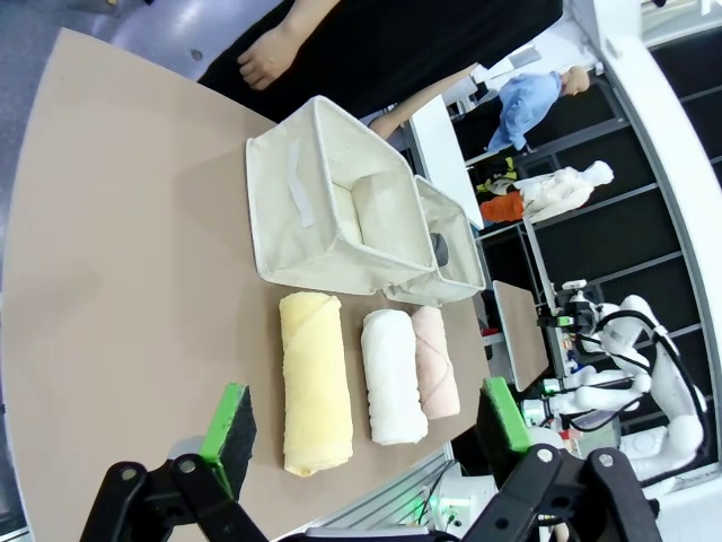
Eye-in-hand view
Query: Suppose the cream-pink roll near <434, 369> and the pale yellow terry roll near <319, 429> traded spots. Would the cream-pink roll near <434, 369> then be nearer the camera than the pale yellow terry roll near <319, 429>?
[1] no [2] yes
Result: 2
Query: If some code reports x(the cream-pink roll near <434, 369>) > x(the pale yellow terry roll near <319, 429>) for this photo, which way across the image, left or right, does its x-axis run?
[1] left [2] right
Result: 2
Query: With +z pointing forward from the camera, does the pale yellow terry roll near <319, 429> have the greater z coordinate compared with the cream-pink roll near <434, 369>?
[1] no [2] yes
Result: 1
